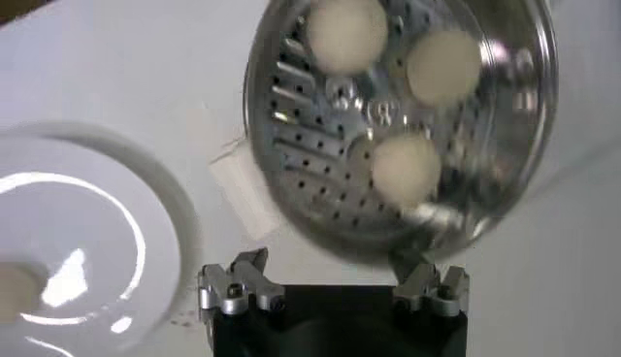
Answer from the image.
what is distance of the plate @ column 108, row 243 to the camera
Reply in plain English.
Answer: The plate @ column 108, row 243 sits about 44.0 centimetres away.
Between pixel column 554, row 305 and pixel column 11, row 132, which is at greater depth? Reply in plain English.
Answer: Pixel column 554, row 305 is deeper.
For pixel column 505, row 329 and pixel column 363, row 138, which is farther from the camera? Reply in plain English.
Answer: Pixel column 505, row 329 is farther.
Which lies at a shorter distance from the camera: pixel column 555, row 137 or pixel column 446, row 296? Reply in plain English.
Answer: Pixel column 446, row 296 is closest.
